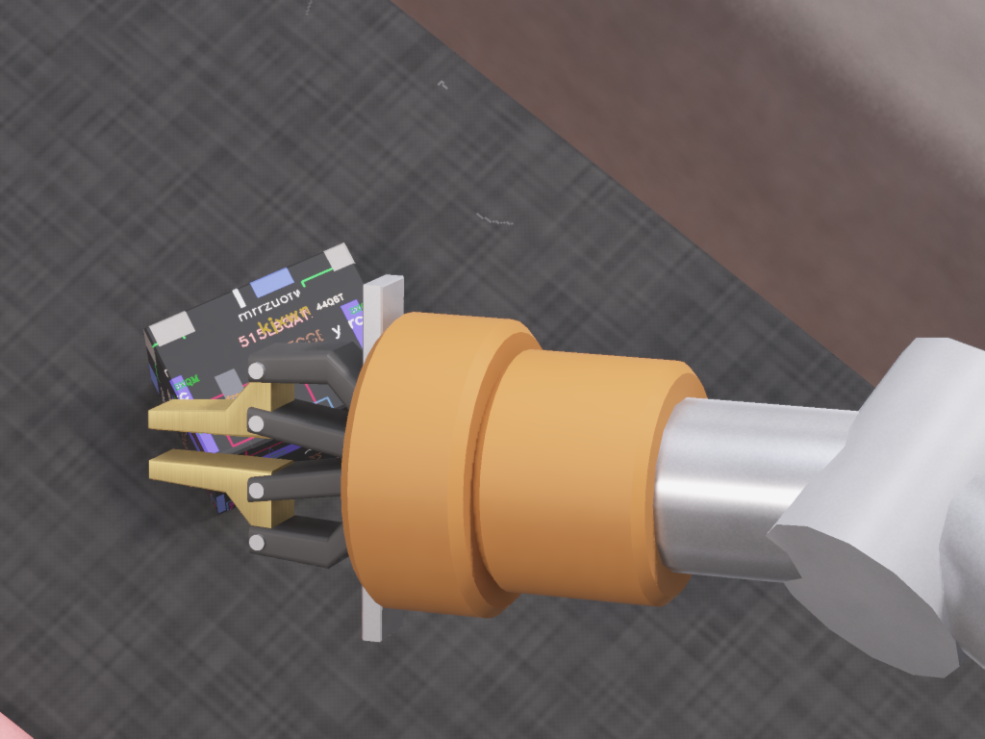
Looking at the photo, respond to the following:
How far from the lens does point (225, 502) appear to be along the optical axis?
1.35 meters

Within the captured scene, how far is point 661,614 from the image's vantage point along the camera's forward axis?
1.34 metres

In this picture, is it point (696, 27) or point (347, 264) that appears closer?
point (347, 264)

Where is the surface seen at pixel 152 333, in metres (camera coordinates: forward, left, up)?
(1.341, 0.108, 0.011)

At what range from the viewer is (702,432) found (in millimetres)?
1129

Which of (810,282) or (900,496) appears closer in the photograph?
(900,496)

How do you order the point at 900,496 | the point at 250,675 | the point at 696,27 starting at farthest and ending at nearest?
the point at 696,27, the point at 250,675, the point at 900,496

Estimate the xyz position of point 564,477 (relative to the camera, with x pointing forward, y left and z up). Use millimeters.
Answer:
(1126, -19, -29)

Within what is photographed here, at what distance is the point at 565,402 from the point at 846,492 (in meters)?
0.08

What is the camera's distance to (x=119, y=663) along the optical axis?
4.386 feet

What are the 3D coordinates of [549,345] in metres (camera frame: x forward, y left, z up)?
(1.385, -0.019, 0.008)

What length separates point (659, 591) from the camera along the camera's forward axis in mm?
1140

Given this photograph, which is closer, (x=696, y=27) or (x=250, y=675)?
(x=250, y=675)

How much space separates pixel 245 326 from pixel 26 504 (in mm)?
93

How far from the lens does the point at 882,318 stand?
1986mm

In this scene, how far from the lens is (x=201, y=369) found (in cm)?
133.6

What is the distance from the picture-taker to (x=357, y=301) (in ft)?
4.42

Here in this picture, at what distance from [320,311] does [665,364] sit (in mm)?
226

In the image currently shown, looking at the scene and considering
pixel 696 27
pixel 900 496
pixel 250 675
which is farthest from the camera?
pixel 696 27

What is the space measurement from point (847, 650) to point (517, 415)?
0.24 meters

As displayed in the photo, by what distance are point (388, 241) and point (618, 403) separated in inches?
11.24

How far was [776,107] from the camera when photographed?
1.90 metres

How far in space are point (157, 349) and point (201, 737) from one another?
12.3 centimetres
